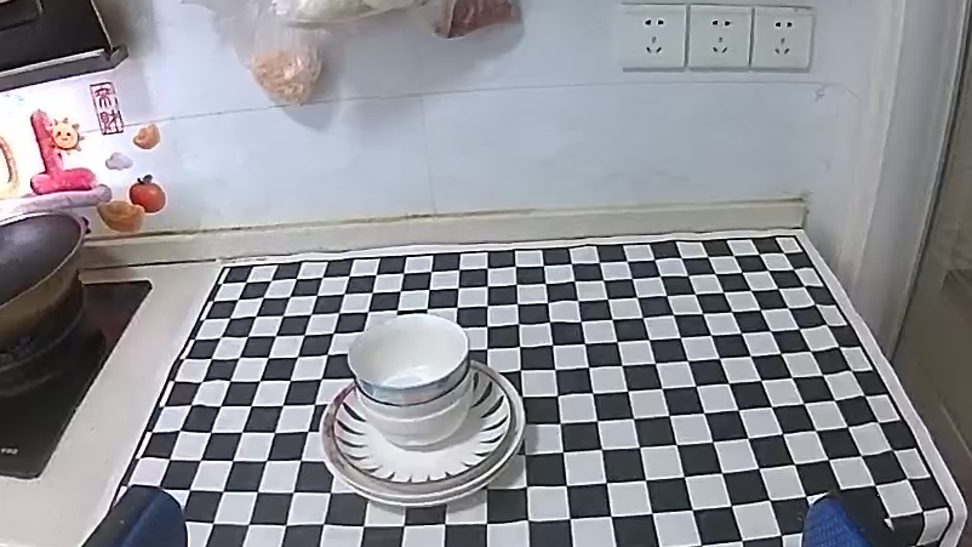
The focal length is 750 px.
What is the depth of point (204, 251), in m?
1.110
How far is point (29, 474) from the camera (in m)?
0.733
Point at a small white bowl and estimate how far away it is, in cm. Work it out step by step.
Pixel: (419, 427)
Endpoints: (365, 422), (469, 406)
Apparent size = sqrt((469 - 365)**2 + (422 - 406)**2) = 105 px
Actual size ~ 10.2 cm
Distance from the camera = focal length * actual size / apparent size = 750 * 10.2 / 105 = 72.9 cm
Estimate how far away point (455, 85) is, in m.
0.976
